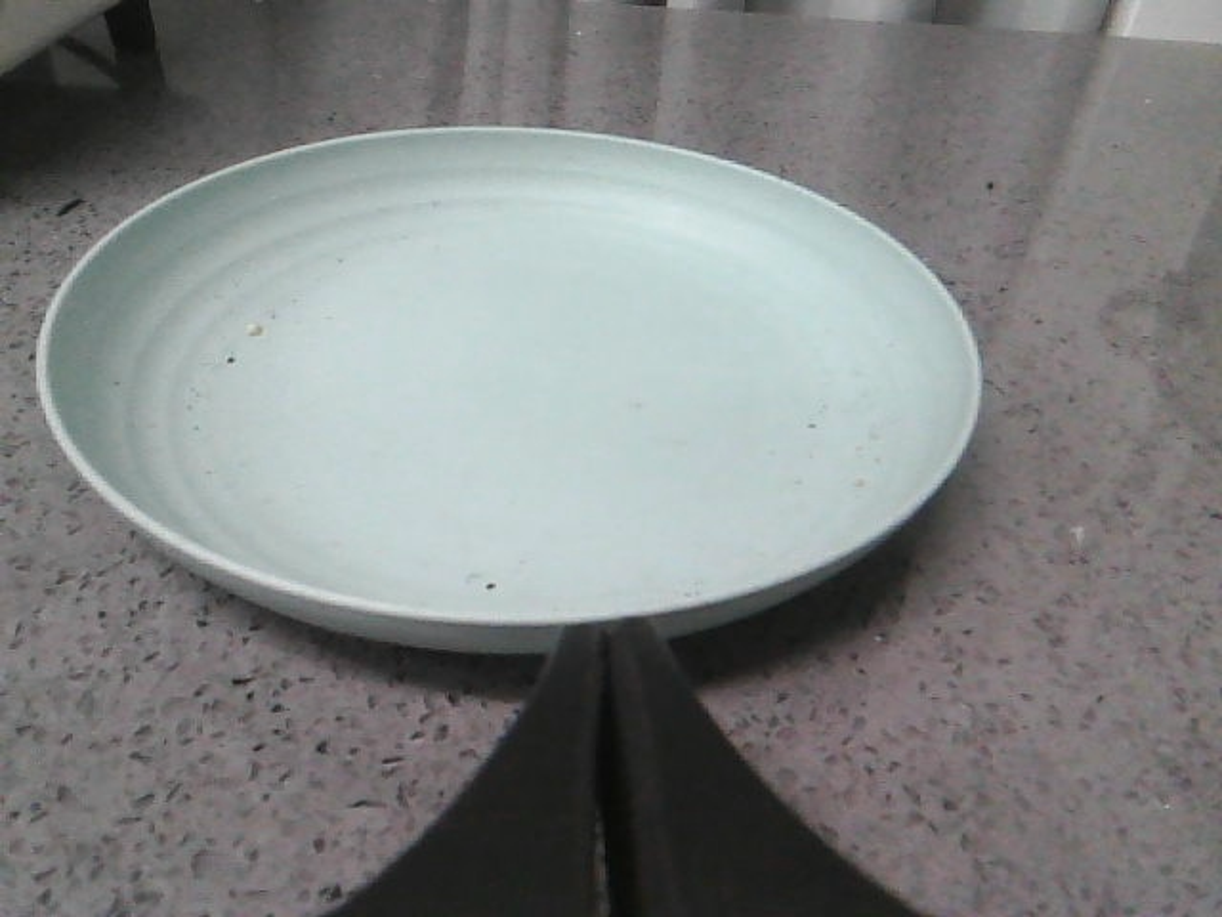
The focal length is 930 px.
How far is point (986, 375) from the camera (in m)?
0.255
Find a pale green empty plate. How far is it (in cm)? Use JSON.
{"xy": [495, 362], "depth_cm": 23.7}
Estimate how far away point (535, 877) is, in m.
0.065
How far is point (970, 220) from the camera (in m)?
0.335
